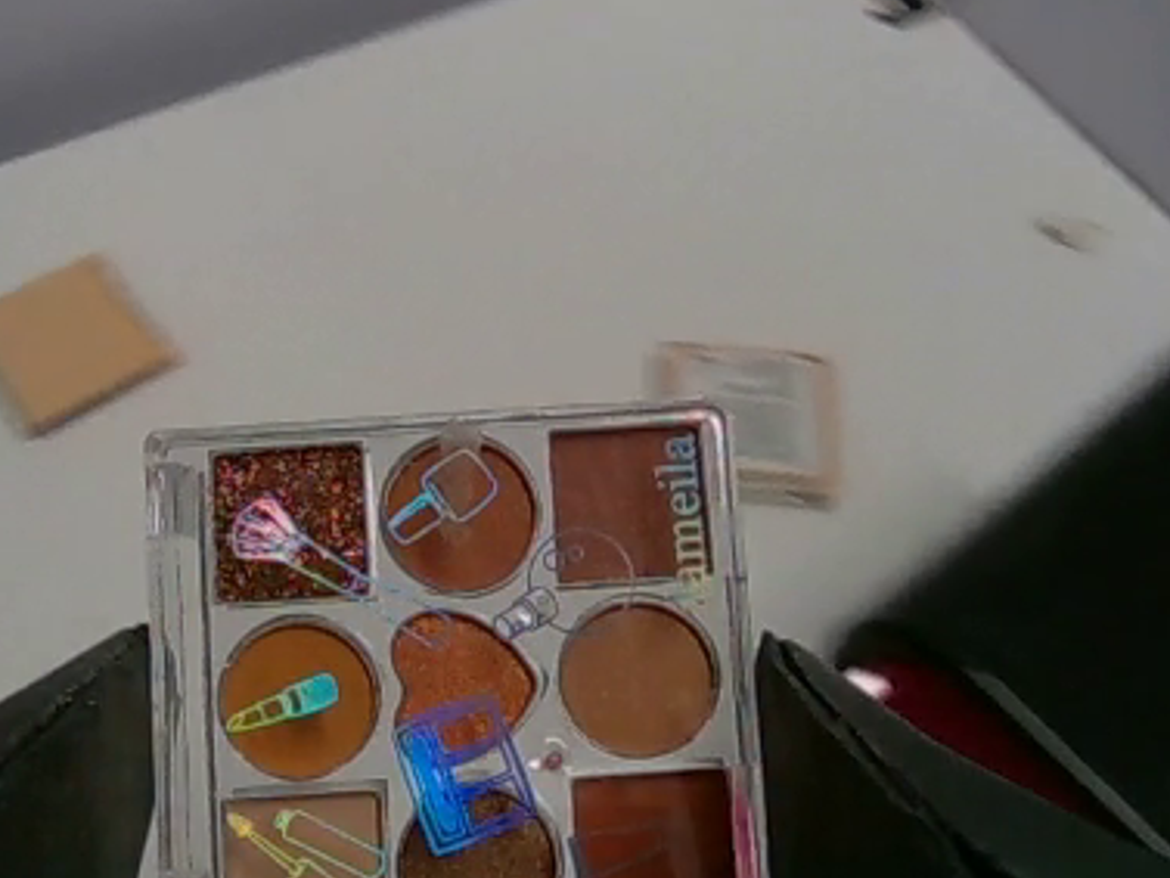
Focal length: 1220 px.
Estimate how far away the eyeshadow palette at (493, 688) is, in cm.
13.5
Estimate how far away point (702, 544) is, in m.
0.142
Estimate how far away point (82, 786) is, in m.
0.119
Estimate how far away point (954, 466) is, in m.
0.502
